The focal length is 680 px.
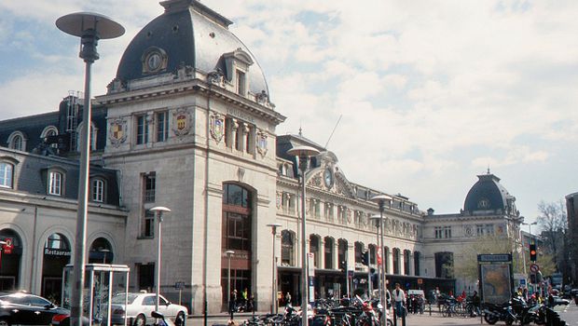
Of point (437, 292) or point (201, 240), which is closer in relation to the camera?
point (201, 240)

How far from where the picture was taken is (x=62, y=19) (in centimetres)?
1487

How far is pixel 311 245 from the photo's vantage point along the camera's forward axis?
77.0 meters

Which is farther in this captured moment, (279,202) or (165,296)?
(279,202)

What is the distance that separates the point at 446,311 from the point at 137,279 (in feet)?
71.9

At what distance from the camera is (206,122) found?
45406 mm

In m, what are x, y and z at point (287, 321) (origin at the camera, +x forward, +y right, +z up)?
(28.19, -0.06, -6.58)

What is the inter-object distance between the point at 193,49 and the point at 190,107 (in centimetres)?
427

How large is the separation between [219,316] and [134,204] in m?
9.90

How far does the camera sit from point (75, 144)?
5225 cm

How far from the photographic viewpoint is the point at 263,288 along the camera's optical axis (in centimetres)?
4981

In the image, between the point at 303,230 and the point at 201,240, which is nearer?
the point at 303,230

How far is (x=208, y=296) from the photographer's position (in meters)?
43.8

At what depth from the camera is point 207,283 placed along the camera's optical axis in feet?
144

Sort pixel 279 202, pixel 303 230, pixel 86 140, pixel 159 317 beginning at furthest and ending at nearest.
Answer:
pixel 279 202 > pixel 303 230 > pixel 159 317 > pixel 86 140

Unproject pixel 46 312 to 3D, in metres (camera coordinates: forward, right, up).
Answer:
(28.45, -10.15, -6.25)

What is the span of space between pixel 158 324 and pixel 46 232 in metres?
22.1

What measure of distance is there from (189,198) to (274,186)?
9796 millimetres

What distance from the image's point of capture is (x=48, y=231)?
39.8 meters

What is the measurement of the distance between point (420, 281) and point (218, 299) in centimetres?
2904

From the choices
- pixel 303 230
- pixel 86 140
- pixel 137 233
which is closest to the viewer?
pixel 86 140

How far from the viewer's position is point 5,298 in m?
27.4

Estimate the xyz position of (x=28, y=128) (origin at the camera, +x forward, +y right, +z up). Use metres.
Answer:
(56.91, -21.78, 2.92)
